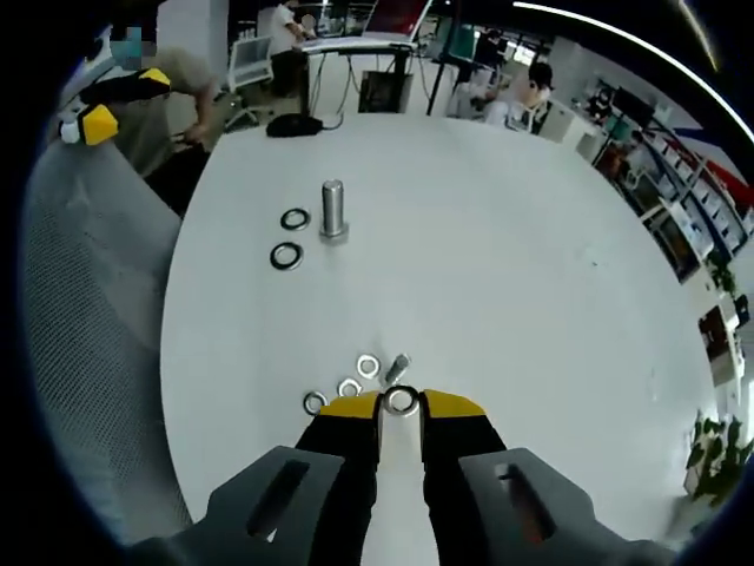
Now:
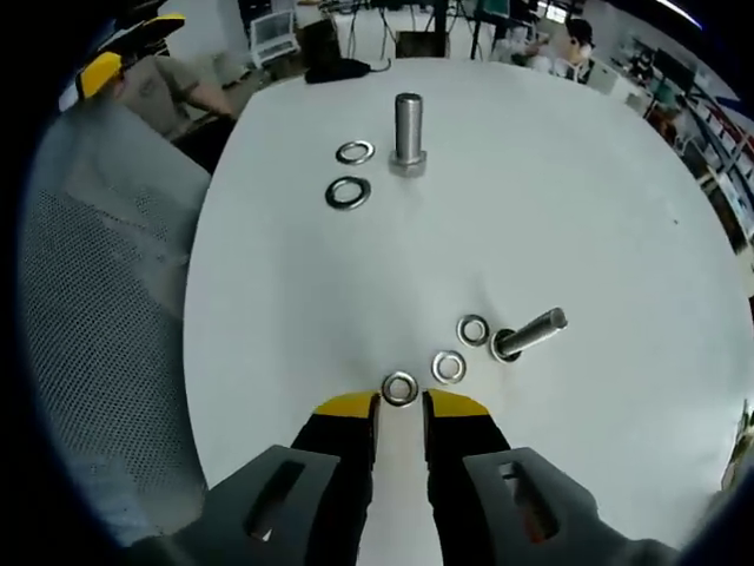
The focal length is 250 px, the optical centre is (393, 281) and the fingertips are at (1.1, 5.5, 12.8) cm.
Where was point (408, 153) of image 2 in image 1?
[332, 227]
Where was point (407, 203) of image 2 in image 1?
[331, 267]
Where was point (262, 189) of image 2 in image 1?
[222, 243]
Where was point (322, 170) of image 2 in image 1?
[269, 230]
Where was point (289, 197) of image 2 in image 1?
[243, 254]
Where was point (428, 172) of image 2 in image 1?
[351, 240]
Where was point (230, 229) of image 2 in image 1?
[197, 275]
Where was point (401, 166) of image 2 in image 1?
[327, 237]
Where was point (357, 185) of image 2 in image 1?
[294, 251]
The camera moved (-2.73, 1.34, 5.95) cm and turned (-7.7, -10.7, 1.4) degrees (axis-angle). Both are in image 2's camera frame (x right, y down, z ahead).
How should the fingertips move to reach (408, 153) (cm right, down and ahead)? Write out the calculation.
Same point in image 1: (332, 227)
Lens distortion: too large to triangulate
Depth by eye: about 17.0 cm
Right of the camera: about 1.1 cm
Down from the camera: about -9.6 cm
From the fingertips = (right, down, depth) - fingertips = (1.1, -9.6, 17.0) - (1.1, 5.5, 12.8) = (0.0, -15.1, 4.2) cm
Between the fingers? no
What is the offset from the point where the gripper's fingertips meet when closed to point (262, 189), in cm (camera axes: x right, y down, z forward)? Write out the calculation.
Same point in image 1: (222, 243)
Lens distortion: too large to triangulate
Depth by eye: about 19.2 cm
Right of the camera: about -11.9 cm
Down from the camera: about -8.4 cm
From the fingertips = (right, down, depth) - fingertips = (-11.9, -8.4, 19.2) - (1.1, 5.5, 12.8) = (-13.0, -13.9, 6.4) cm
Between the fingers? no
